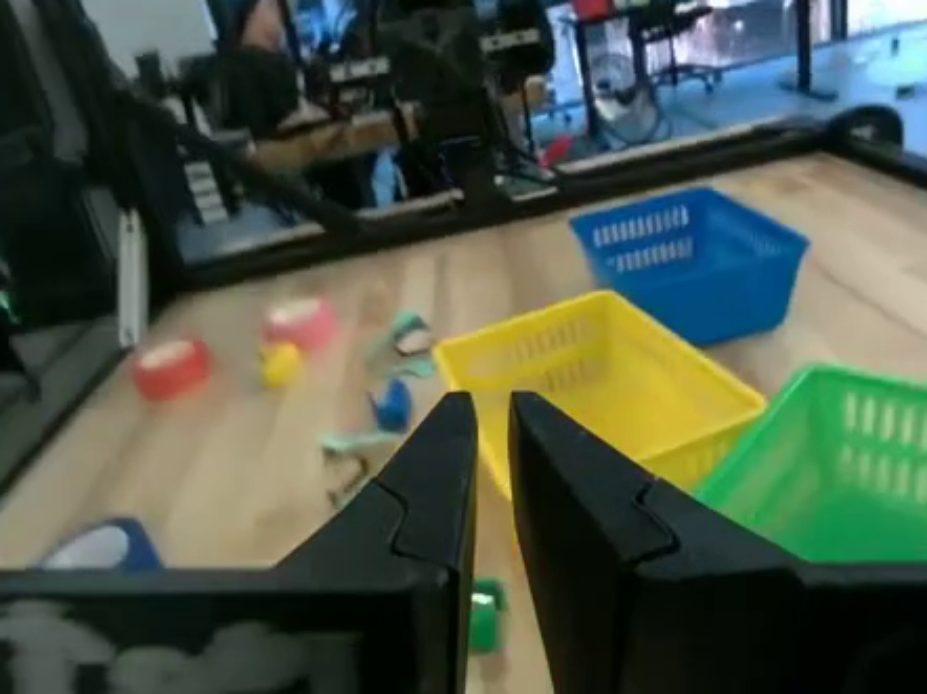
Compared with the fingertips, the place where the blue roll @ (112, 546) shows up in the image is lower.
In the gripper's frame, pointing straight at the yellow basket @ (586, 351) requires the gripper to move down.
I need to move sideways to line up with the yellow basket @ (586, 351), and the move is 78 millimeters to the right.
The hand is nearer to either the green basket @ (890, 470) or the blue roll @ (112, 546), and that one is the green basket.
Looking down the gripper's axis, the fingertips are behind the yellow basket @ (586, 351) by 290 millimeters.
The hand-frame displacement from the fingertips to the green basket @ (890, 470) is 174 millimeters to the right, 103 millimeters down and 142 millimeters forward.
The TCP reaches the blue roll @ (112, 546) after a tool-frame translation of 186 millimeters to the left, 187 millimeters down and 197 millimeters forward.
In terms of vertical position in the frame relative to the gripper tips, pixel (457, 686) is further down.
